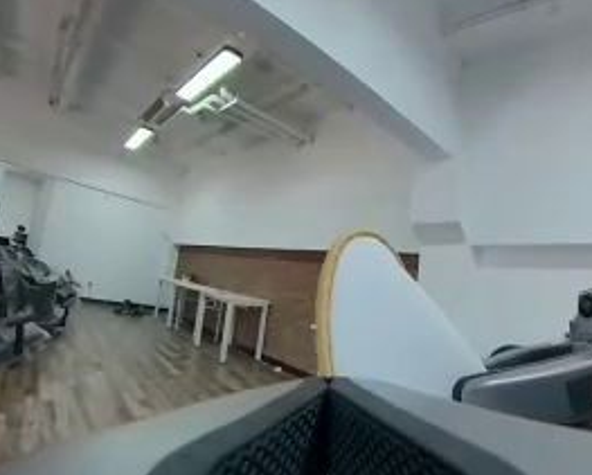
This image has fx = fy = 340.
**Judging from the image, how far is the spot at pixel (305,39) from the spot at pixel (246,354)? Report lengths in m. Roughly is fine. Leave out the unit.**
3.8

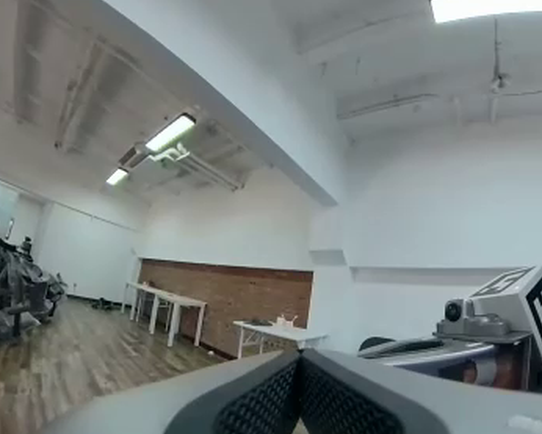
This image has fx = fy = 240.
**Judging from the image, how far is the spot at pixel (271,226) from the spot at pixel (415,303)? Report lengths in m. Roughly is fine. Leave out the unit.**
2.1

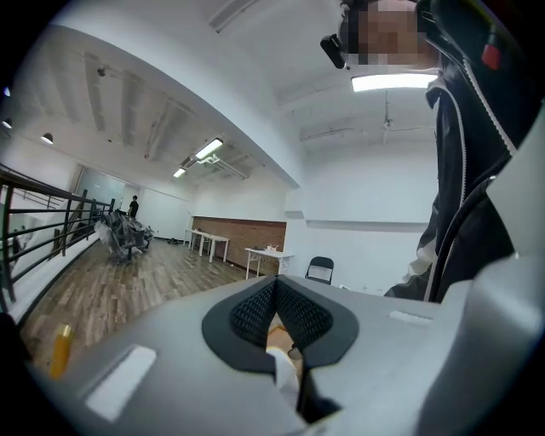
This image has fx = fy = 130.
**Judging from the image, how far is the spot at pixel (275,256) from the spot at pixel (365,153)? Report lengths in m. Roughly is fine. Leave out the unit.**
2.6

